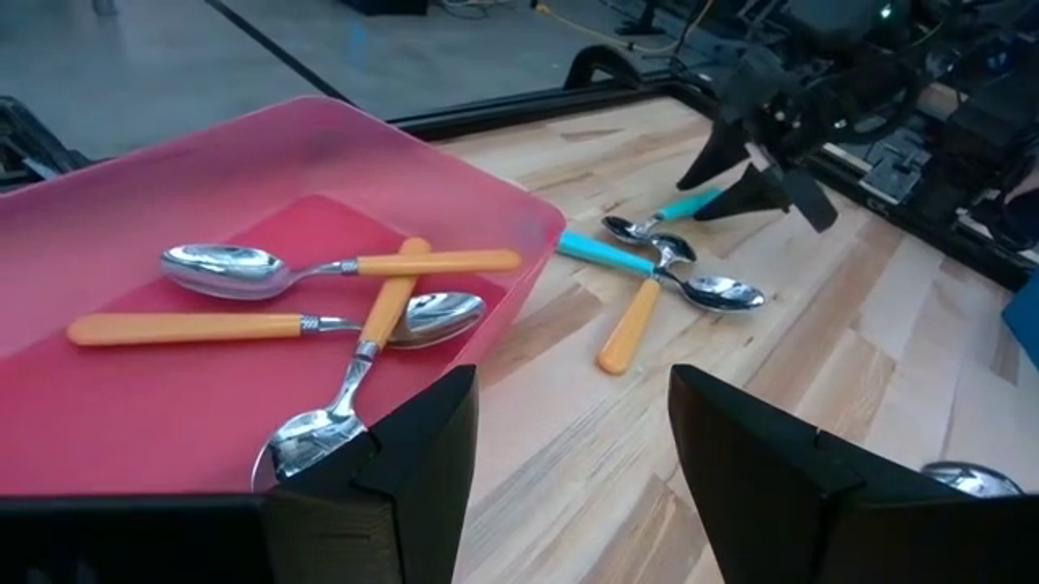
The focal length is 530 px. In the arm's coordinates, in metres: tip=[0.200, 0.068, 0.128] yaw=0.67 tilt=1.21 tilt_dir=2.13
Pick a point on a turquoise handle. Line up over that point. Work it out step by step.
Turquoise handle: at (578, 245)
Where the gripper would land: below the image
Gap right in the image ≈ 0.069 m
Gap up in the image ≈ 0.248 m
Image right, in the arm's axes = (cos(yaw), sin(yaw)) = (cos(0.67), sin(0.67)) = (0.784, 0.621)
Image up, in the arm's axes = (-sin(yaw), cos(yaw)) = (-0.621, 0.784)
Move = gap right × image right + gap up × image up = 0.069 × (0.784, 0.621) + 0.248 × (-0.621, 0.784) = (-0.100, 0.237) m
Target = tip + move = (0.200, 0.068) + (-0.100, 0.237) = (0.100, 0.305) m
Length of the move = √((-0.100)² + 0.237²) = 0.257 m
Lined up before the move (within 0.02 m)? 0.257 ≥ 0.02, so no
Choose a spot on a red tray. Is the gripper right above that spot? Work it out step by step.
Red tray: at (304, 184)
Where the gripper would land: below the image
Gap right in the image ≈ -0.127 m
Gap up in the image ≈ 0.245 m
Image right, in the arm's axes = (cos(yaw), sin(yaw)) = (cos(0.67), sin(0.67)) = (0.784, 0.621)
Image up, in the arm's axes = (-sin(yaw), cos(yaw)) = (-0.621, 0.784)
Move = gap right × image right + gap up × image up = -0.127 × (0.784, 0.621) + 0.245 × (-0.621, 0.784) = (-0.252, 0.113) m
Target = tip + move = (0.200, 0.068) + (-0.252, 0.113) = (-0.052, 0.181) m
Length of the move = √((-0.252)² + 0.113²) = 0.276 m
Lined up (within 0.02 m)? 0.276 ≥ 0.02, so no
